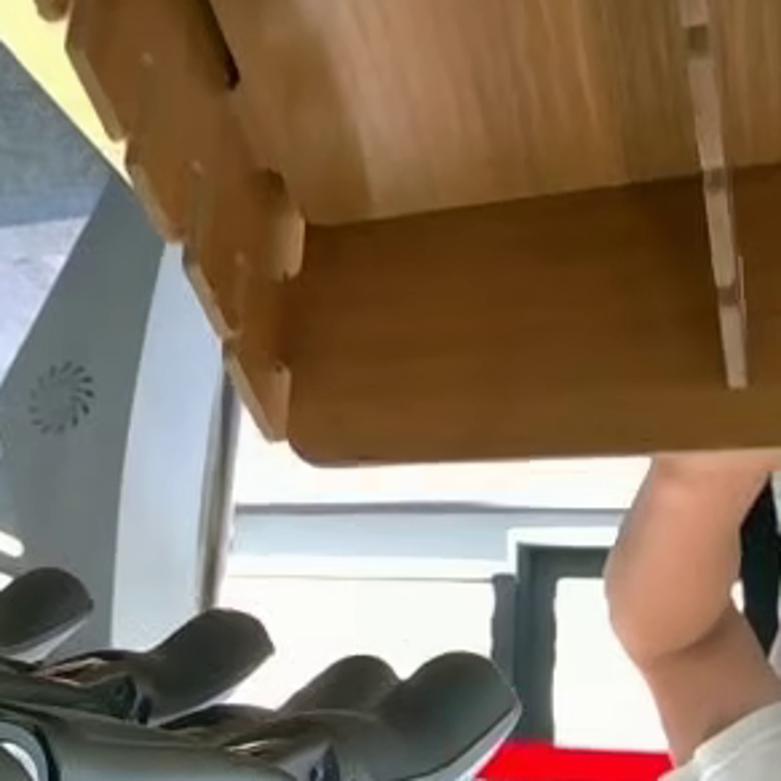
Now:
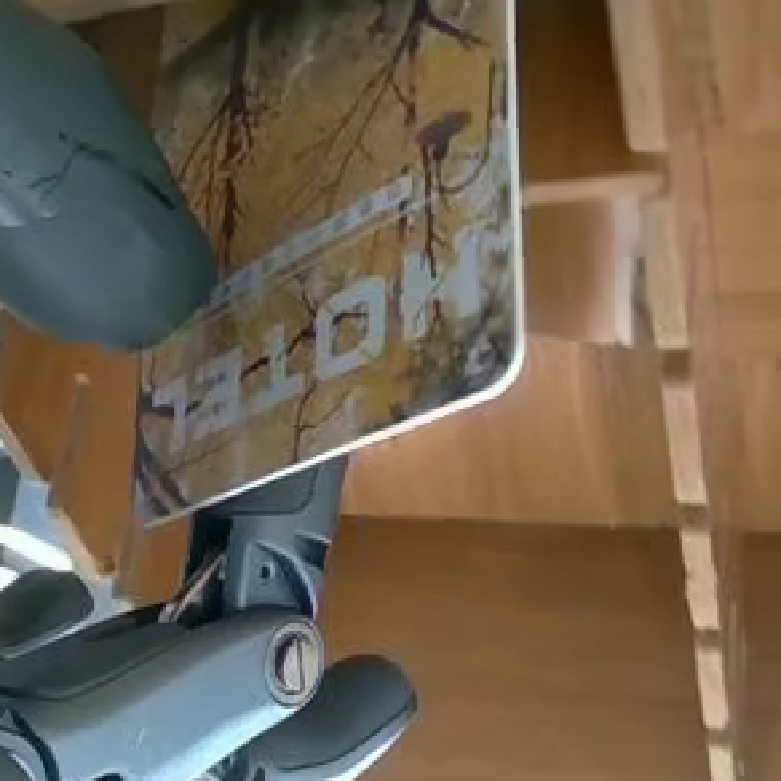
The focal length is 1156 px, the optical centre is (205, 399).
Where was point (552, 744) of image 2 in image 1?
[557, 374]
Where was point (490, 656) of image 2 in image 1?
[491, 310]
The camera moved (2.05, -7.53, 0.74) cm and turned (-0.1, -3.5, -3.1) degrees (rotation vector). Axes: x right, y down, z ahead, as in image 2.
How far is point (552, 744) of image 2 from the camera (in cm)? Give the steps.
Match in image 1: (557, 374)
Lens distortion: small
Without the rotation = (557, 374) rotated by (0.1, 3.5, 3.1) degrees = (637, 393)
Parallax in y = 393 − 744 = -351 px
Pixels from centre = 393 − 399 = -6 px
Depth = (focal length × move down − pixels from centre × move ahead) ÷ parallax = (1156 × (-7.53) − (-6) × 0.74) ÷ (-351) = (-8704.68 − (-4.44)) ÷ (-351) = -8700.24 ÷ (-351) = 24.8 cm
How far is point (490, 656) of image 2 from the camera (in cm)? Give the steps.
Match in image 1: (491, 310)
Lens distortion: small
Without the rotation = (491, 310) rotated by (0.1, 3.5, 3.1) degrees = (572, 324)
Parallax in y = 324 − 656 = -332 px
Pixels from centre = 324 − 399 = -75 px
Depth = (focal length × move down − pixels from centre × move ahead) ÷ parallax = (1156 × (-7.53) − (-75) × 0.74) ÷ (-332) = (-8704.68 − (-55.5)) ÷ (-332) = -8649.18 ÷ (-332) = 26.1 cm
